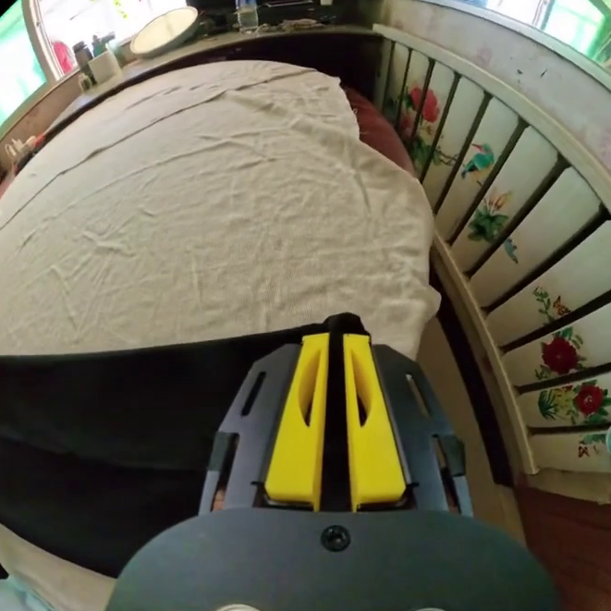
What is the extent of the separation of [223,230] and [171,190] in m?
0.122

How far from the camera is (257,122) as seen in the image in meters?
0.356

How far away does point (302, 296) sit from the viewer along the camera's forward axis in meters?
0.224

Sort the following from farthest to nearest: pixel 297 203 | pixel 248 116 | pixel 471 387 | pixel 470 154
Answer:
pixel 471 387
pixel 470 154
pixel 248 116
pixel 297 203

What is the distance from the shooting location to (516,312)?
21.51 inches

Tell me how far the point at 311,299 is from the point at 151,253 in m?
0.188

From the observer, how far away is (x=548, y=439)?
0.432 m

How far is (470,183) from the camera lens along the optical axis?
0.605 meters

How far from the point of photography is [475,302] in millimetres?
719

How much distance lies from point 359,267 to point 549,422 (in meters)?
0.704

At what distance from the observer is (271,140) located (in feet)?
1.075

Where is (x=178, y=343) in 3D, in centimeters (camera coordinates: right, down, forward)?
(-11.3, 3.1, 21.5)

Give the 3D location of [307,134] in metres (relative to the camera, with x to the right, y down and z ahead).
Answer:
(-0.002, -0.239, 0.323)

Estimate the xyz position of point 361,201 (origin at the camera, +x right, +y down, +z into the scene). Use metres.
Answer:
(0.059, -0.113, 0.267)

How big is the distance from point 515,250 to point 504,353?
1.034ft

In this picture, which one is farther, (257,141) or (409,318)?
(257,141)

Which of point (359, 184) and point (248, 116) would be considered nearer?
point (359, 184)

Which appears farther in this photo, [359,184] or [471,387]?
[471,387]

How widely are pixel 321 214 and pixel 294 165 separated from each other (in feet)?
0.302

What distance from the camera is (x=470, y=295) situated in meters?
0.732

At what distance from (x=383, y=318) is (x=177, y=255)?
0.700ft

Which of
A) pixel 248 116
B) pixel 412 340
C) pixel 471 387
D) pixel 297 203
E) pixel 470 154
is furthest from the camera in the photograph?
pixel 471 387

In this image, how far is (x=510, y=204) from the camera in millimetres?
485
